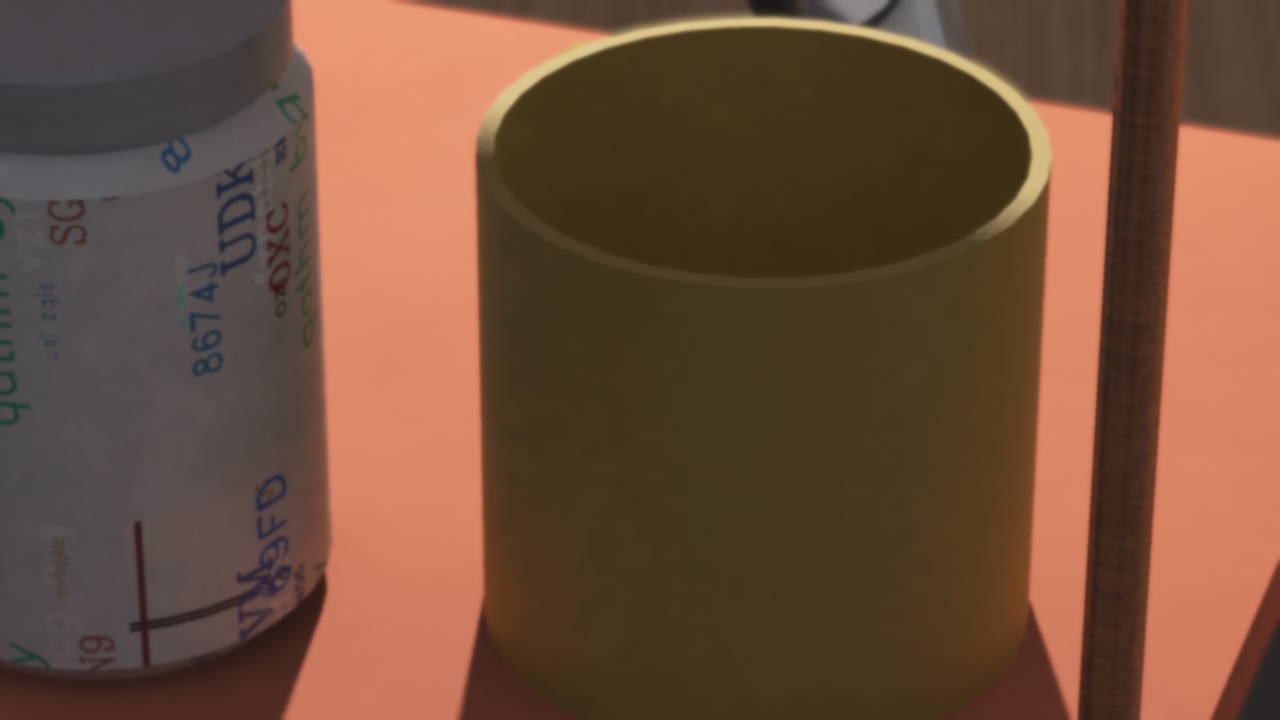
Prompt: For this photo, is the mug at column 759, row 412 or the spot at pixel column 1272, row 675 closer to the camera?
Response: mug at column 759, row 412

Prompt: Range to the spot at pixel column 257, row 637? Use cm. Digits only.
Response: 77.2

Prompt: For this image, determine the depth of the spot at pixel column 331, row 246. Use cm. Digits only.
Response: 88.7

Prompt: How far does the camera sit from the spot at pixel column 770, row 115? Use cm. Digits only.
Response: 78.4

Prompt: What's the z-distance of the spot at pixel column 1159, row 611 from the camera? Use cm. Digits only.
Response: 77.9

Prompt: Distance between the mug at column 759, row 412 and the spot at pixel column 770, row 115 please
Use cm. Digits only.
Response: 8.8

